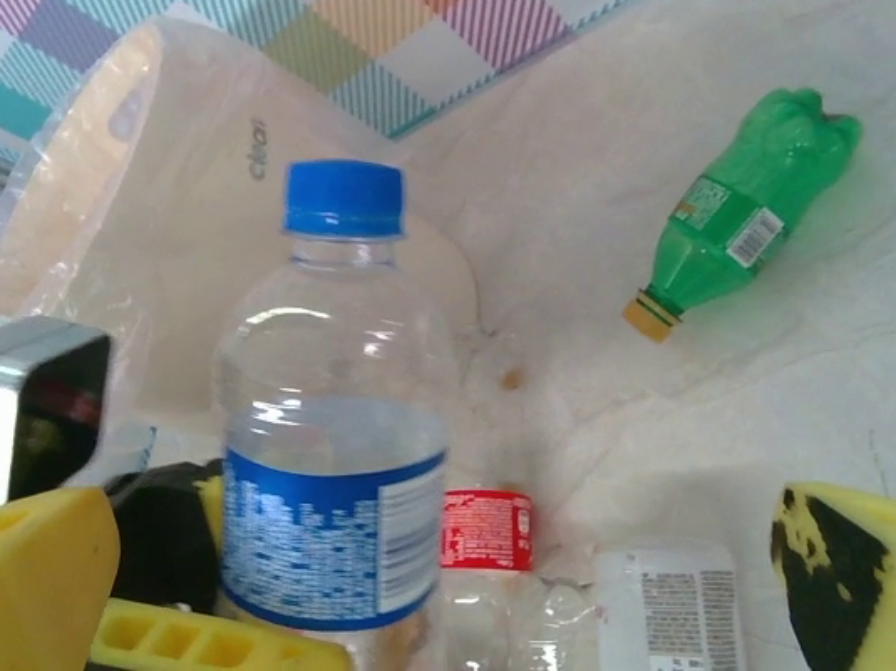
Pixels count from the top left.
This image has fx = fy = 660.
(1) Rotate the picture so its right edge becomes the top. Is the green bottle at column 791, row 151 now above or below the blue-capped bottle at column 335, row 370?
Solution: above
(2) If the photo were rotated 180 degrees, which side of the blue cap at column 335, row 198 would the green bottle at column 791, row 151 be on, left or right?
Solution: left
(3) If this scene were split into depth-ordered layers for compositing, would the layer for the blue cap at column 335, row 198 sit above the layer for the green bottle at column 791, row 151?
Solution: yes
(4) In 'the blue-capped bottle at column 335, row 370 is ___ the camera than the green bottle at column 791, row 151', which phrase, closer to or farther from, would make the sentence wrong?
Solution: farther from
